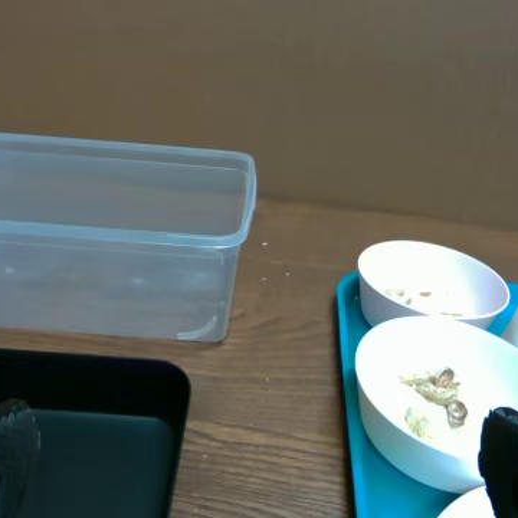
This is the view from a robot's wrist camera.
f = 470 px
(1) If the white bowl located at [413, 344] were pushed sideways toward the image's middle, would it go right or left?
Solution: left
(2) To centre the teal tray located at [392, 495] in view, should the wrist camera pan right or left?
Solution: right
